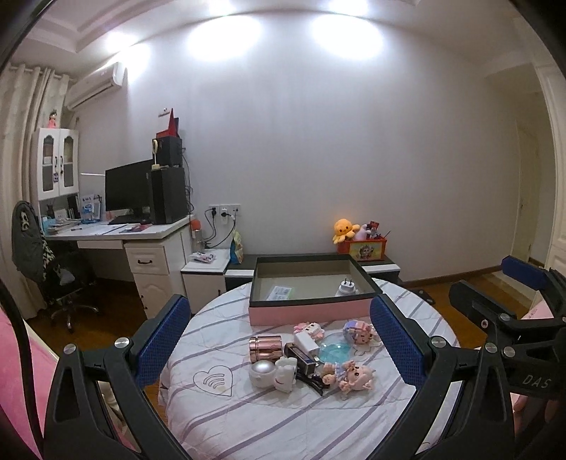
Quick one: depth of the surface at 317,65?
[1] 408 centimetres
[2] 187 centimetres
[3] 276 centimetres
[4] 126 centimetres
[4] 126 centimetres
Give the depth of the surface at 334,150 relative to the camera.
[1] 73 centimetres
[2] 142 centimetres
[2] 142 centimetres
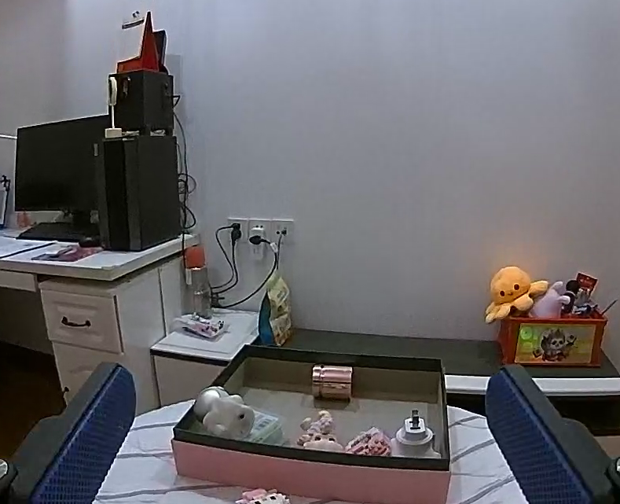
Quick one: depth of the surface at 321,164?
[1] 251 centimetres
[2] 155 centimetres
[2] 155 centimetres
Give the depth of the surface at 1,358 relative to the camera.
[1] 786 centimetres
[2] 211 centimetres
[3] 407 centimetres
[2] 211 centimetres
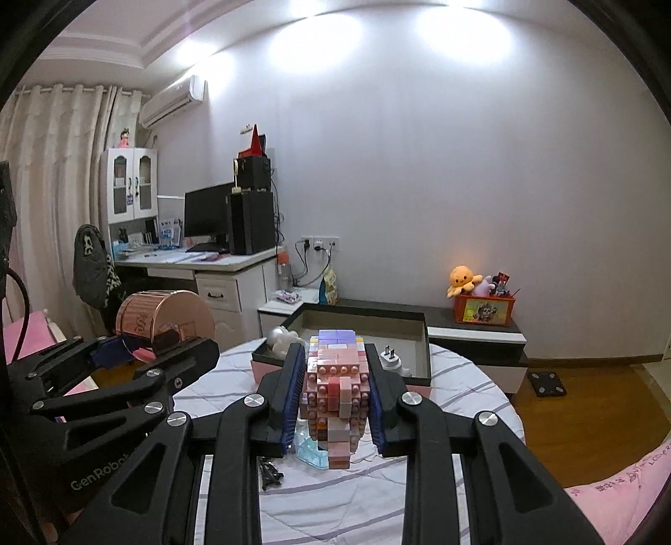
Quick one: depth of the surface at 178,95?
[1] 53 centimetres
[2] 139 centimetres
[3] 86 centimetres
[2] 139 centimetres
Give the depth of the surface at 452,158 relative to the camera.
[1] 116 centimetres
[2] 165 centimetres
[1] 116 centimetres
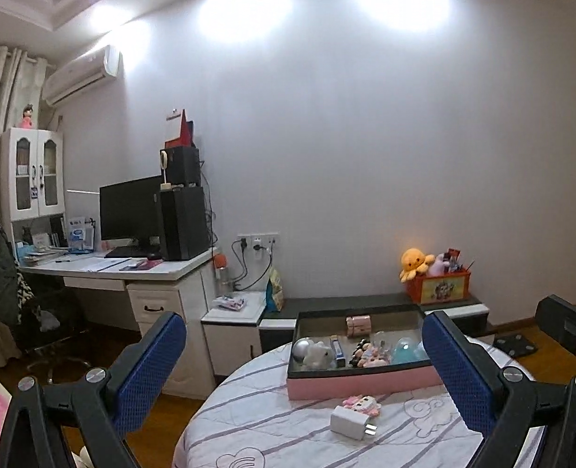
Quick one: depth of the surface at 154,134?
[1] 778 centimetres
[2] 355 centimetres
[3] 162 centimetres
[3] 162 centimetres
Give the depth of the surface at 515,388 relative to the camera.
[1] 5 centimetres
[2] 12 centimetres
[3] 1 centimetre
[4] 2 centimetres
[1] 5 centimetres
